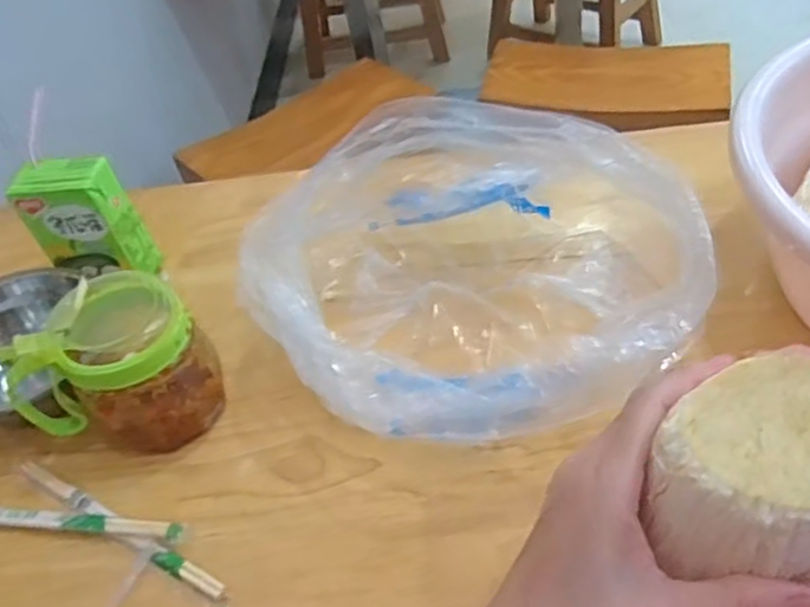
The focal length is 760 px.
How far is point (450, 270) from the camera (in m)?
0.44
